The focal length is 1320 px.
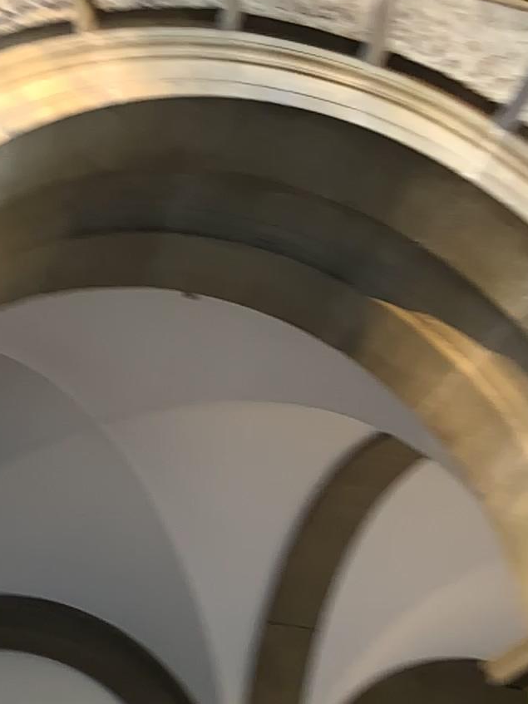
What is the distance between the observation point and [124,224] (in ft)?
15.4

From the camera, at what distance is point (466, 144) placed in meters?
4.46

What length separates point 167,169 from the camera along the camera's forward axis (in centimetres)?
447

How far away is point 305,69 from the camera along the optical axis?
438 centimetres

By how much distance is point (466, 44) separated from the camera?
4592 mm

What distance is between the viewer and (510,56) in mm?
4596

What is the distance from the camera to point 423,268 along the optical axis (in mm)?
4767

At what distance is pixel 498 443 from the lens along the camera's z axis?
16.2ft
